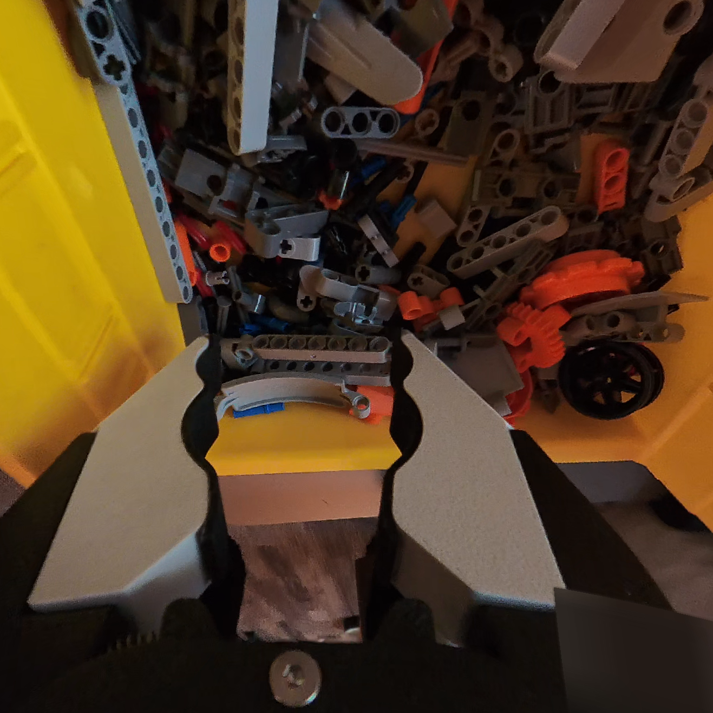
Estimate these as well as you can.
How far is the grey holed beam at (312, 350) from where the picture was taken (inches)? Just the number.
6.6

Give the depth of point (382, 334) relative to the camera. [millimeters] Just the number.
176

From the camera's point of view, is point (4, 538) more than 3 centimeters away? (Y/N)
Y.

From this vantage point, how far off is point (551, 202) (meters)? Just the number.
0.151

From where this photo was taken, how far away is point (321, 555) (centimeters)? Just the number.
230.3

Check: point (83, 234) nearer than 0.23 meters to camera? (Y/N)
Y.

